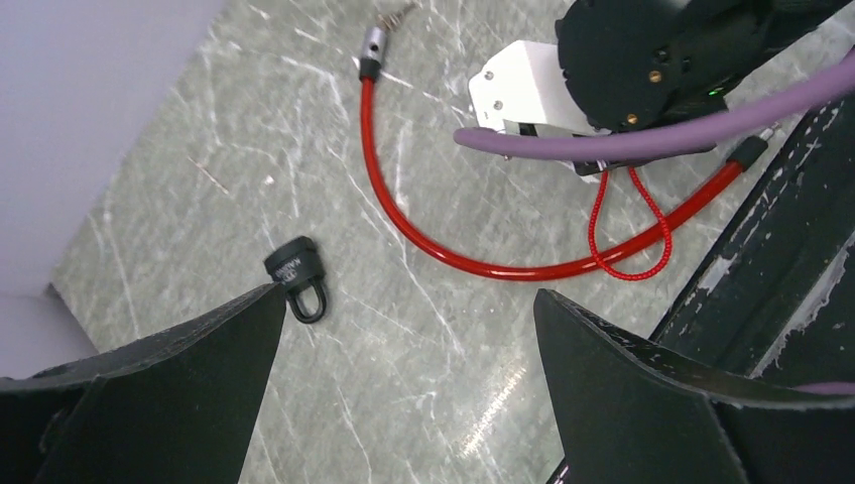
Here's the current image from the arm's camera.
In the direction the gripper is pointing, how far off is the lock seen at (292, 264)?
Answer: 191 millimetres
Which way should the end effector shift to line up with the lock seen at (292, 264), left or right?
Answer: Left
